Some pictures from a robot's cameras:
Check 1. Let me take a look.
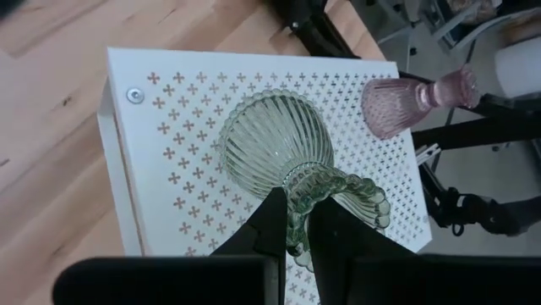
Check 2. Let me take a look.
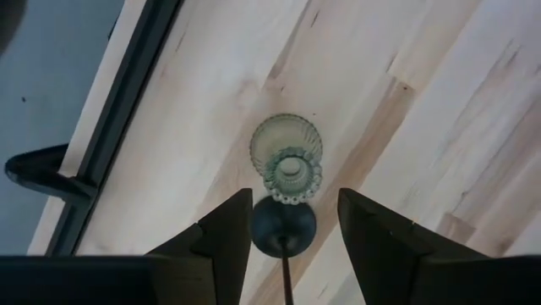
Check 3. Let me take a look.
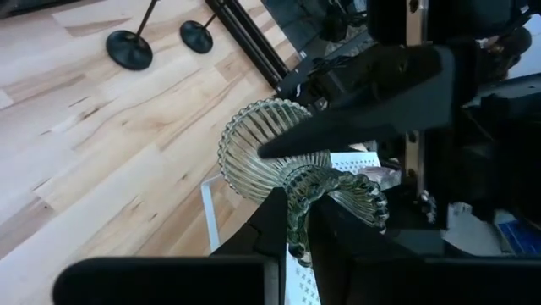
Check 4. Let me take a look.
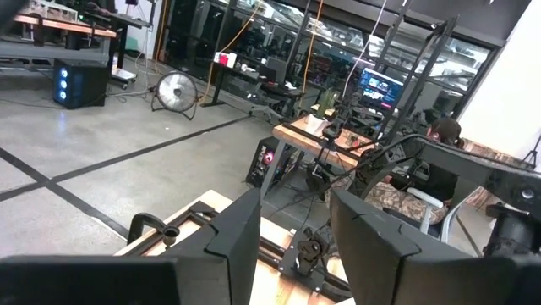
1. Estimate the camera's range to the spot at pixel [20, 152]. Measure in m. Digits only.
2.19
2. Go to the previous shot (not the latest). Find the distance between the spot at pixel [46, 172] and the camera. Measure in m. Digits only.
0.33
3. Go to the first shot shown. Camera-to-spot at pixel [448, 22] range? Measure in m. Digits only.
1.70
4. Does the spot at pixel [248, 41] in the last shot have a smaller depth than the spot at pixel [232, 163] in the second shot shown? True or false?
false
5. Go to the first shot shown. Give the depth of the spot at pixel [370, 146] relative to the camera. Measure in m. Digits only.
0.31
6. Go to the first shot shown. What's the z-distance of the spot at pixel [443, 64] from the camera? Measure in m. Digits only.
2.81
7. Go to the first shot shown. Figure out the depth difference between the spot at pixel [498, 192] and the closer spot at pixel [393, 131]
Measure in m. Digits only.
2.83
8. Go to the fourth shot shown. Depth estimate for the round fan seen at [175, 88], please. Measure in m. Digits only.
3.94
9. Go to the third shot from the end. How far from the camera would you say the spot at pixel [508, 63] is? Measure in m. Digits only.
0.25
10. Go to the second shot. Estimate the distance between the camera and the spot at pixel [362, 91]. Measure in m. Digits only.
0.26
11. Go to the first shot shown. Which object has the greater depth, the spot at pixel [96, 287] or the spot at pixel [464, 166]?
spot at pixel [464, 166]
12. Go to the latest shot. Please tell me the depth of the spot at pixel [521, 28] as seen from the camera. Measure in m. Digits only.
3.70
